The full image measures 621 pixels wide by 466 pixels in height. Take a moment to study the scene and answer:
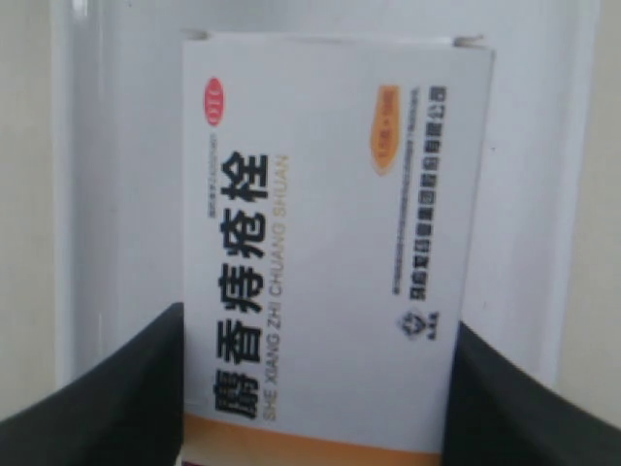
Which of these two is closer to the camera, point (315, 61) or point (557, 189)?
point (315, 61)

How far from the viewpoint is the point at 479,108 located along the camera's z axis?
3.42 inches

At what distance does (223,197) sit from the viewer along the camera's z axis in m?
0.096

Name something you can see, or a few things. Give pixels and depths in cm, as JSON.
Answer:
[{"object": "tray", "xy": [117, 194], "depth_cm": 18.7}, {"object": "box", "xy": [330, 223], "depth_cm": 9.3}]

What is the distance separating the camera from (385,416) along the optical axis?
0.098m

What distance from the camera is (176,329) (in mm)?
100

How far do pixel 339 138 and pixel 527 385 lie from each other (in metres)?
0.054

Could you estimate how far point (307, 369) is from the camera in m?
0.099

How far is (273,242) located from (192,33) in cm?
11.9

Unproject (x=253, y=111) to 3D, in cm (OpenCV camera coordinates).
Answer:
(-1.1, -1.9, 9.2)

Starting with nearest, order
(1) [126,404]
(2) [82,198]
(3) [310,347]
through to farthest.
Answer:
(1) [126,404] → (3) [310,347] → (2) [82,198]

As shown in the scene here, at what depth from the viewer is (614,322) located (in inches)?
7.88

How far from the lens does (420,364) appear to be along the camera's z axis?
9.6 cm

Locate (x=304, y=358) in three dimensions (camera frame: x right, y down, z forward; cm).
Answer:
(-0.1, 3.0, 9.8)

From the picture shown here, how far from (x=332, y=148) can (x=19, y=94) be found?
149 mm

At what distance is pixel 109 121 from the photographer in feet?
0.602

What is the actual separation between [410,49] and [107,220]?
0.469 feet

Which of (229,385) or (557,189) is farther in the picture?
(557,189)
